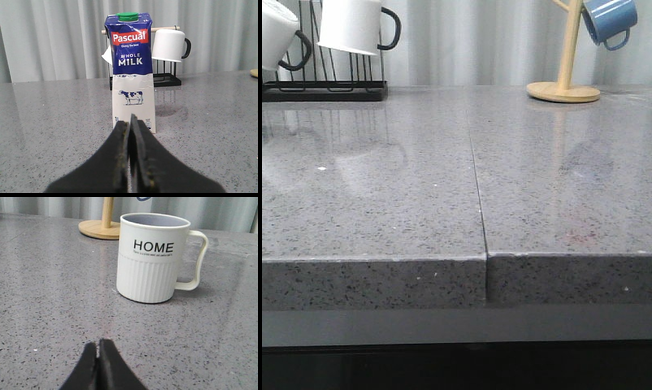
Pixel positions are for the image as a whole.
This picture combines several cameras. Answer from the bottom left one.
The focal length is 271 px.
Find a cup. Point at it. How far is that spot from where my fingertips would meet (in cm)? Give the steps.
Where the fingertips would meet: pixel (103, 362), depth ≈ 11.7 cm
Cup: pixel (154, 258), depth ≈ 30.7 cm
Forward = object depth - fingertip depth = 30.7 - 11.7 = 19.0 cm
Right of the fingertips ≈ 6.2 cm
Down from the fingertips ≈ -6.6 cm
Distance = √(forward² + right² + down²) = √(19.0² + 6.2² + (-6.6)²) = 21.0 cm
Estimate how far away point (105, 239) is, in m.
0.58
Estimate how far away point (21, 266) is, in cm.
41.7
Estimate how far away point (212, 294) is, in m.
0.37
